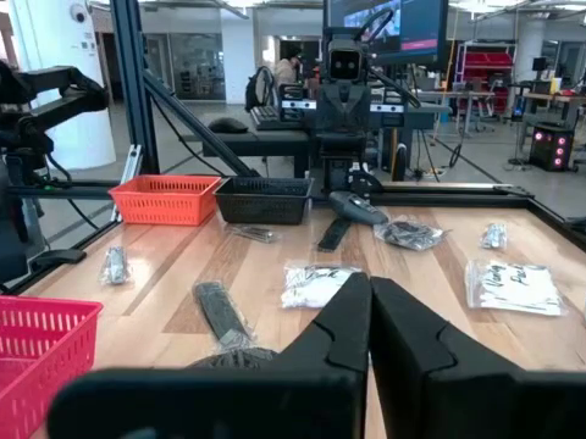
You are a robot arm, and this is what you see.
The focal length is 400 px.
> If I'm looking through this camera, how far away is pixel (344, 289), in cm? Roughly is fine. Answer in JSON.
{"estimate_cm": 9}
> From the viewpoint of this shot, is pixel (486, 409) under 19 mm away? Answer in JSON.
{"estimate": false}
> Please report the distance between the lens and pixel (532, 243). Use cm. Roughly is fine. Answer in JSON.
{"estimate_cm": 57}
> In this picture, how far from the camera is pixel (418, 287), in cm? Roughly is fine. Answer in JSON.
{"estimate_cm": 46}
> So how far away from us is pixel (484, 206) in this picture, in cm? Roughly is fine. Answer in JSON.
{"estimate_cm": 73}
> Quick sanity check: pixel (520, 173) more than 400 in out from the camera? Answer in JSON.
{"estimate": false}
